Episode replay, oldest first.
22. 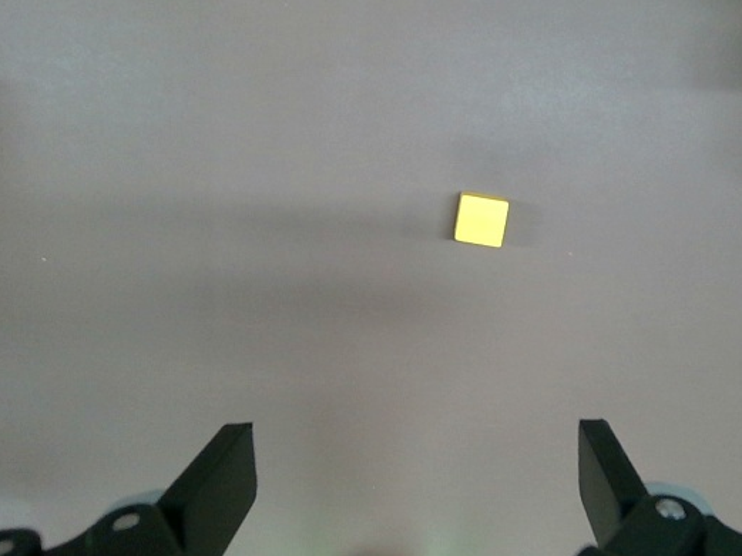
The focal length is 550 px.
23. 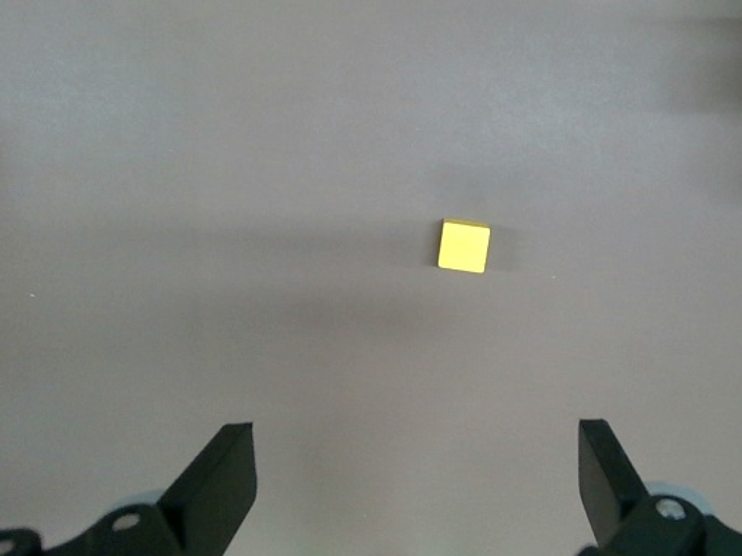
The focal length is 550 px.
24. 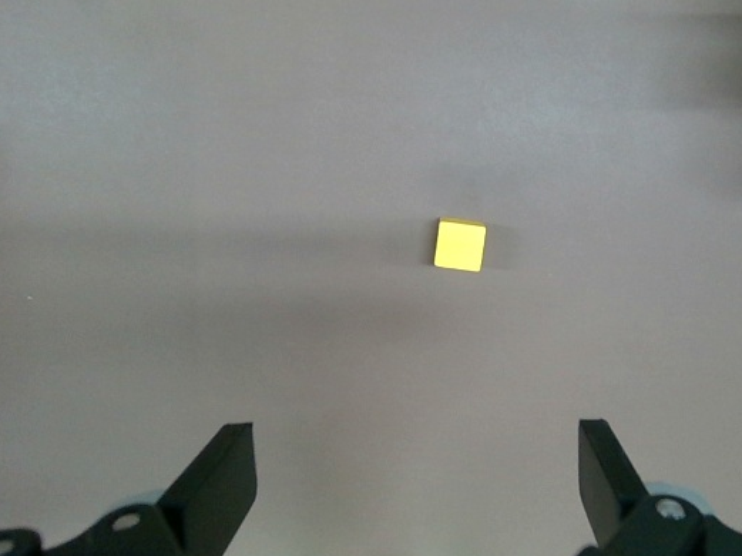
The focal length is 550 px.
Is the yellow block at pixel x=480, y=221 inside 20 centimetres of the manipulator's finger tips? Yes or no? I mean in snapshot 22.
no
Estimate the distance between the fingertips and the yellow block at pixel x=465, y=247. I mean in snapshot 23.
42.8 centimetres
